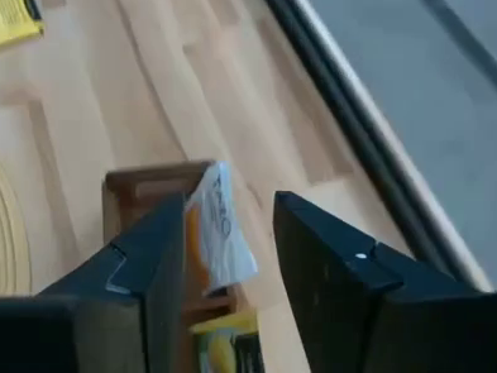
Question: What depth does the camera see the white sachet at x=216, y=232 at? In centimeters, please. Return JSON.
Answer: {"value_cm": 23.7}

